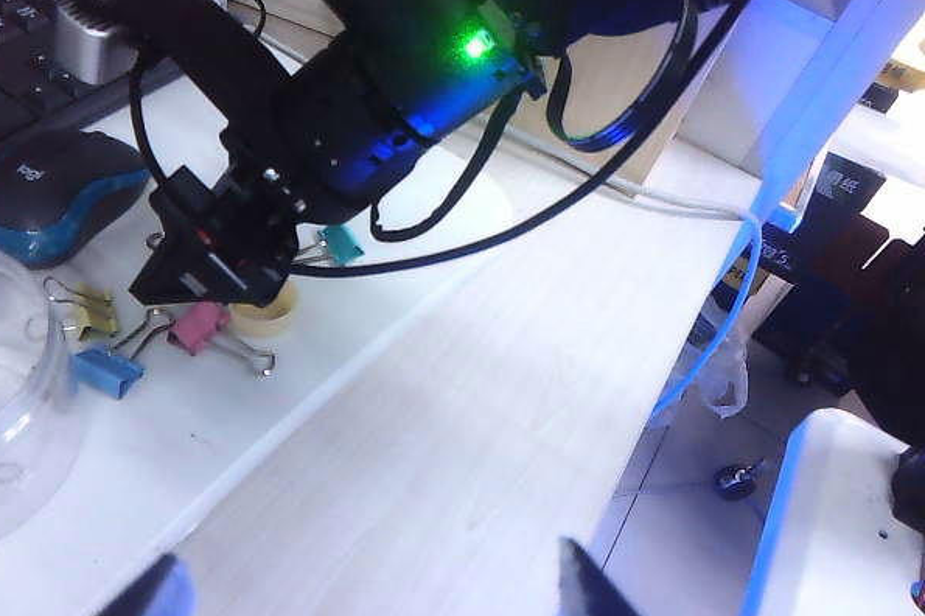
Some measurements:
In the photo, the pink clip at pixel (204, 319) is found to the left of the gripper.
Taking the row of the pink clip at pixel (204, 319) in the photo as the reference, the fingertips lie below it.
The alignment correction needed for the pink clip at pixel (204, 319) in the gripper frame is 105 millimetres left and 98 millimetres down.
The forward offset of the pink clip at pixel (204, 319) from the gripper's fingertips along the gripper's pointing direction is 219 millimetres.
